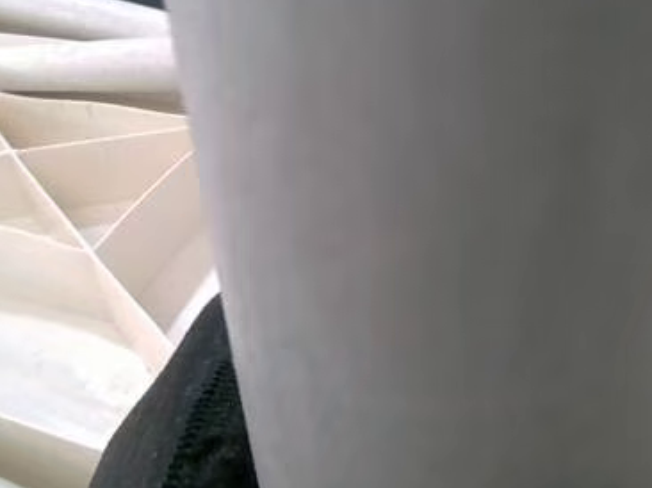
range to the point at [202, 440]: 6.4 cm
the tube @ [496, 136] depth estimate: 4.5 cm
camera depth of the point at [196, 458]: 6.3 cm
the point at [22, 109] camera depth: 37.2 cm
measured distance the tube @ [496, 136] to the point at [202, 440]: 3.7 cm
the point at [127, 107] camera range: 35.7 cm
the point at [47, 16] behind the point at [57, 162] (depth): 8.4 cm
